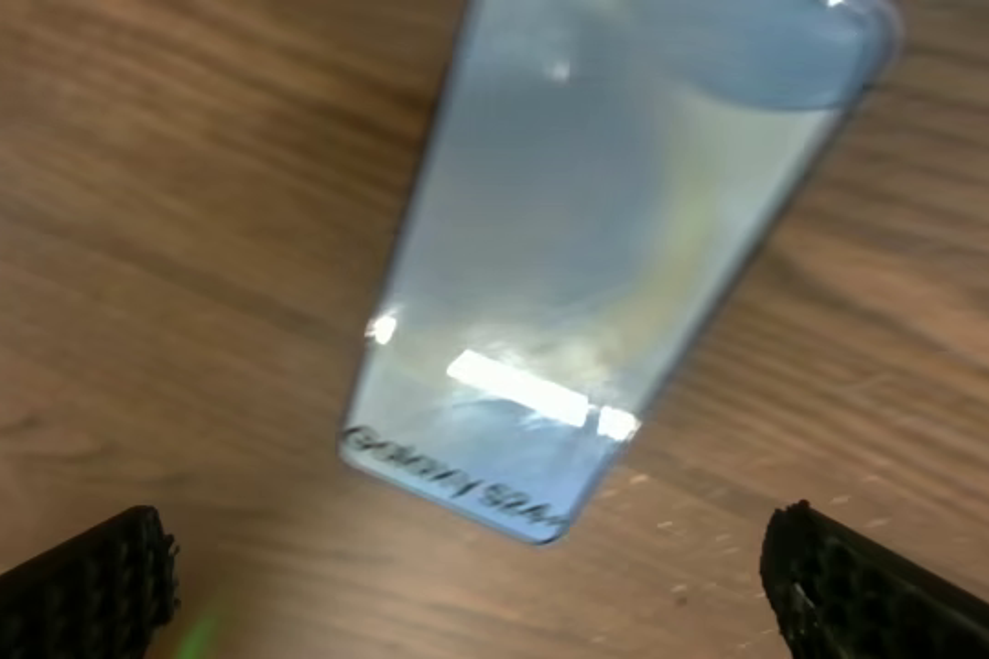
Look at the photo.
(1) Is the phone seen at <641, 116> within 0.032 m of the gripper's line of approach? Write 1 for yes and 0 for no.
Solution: 0
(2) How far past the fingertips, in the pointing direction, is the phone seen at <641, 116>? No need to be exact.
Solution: 6 cm
